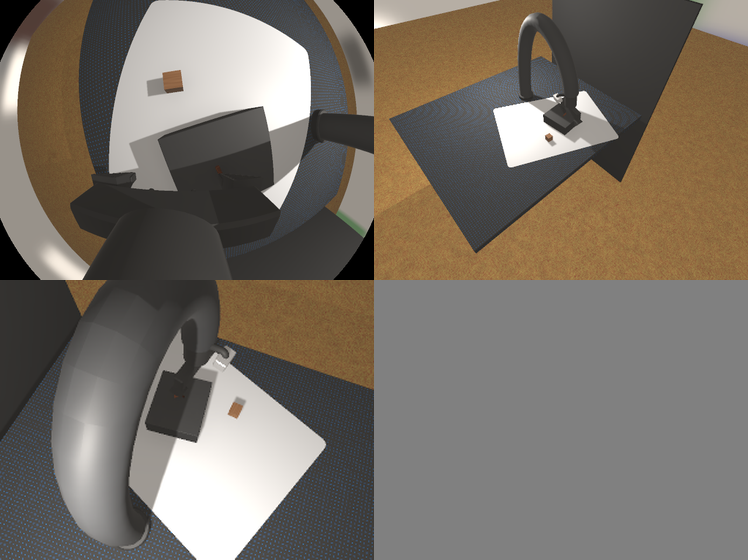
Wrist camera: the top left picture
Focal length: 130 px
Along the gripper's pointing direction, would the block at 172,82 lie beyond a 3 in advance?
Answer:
no
